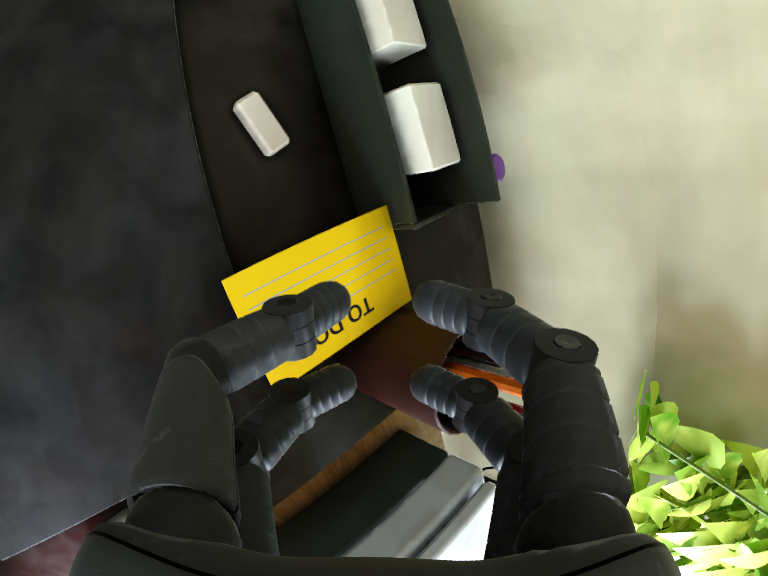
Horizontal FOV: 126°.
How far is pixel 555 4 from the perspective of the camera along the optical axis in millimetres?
237

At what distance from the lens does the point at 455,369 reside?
216 millimetres

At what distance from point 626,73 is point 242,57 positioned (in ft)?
1.09

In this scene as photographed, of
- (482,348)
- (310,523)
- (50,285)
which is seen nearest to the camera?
(482,348)

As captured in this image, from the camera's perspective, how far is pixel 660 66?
0.656ft

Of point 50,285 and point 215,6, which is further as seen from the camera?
point 215,6

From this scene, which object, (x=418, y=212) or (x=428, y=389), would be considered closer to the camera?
(x=428, y=389)

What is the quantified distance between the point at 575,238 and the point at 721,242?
0.17 meters

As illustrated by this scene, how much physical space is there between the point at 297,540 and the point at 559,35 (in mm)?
590

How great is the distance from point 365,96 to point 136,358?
0.714 feet

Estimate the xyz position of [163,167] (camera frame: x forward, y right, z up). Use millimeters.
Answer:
(160, -123, 67)

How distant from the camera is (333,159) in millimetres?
253

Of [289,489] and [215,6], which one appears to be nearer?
[215,6]

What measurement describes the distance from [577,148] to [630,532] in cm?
36.7

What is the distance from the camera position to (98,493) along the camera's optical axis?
13.7 cm

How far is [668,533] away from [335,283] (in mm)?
462

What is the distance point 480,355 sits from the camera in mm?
224

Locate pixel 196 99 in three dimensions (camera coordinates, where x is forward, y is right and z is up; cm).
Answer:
(17.7, -12.0, 12.0)

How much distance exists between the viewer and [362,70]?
20.1 centimetres

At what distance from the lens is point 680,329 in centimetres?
28.9

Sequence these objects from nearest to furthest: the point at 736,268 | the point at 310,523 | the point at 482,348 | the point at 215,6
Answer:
the point at 482,348 < the point at 215,6 < the point at 736,268 < the point at 310,523

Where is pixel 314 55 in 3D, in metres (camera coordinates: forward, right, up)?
(0.224, -0.054, 0.180)

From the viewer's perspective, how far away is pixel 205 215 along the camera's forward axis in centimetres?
18.1
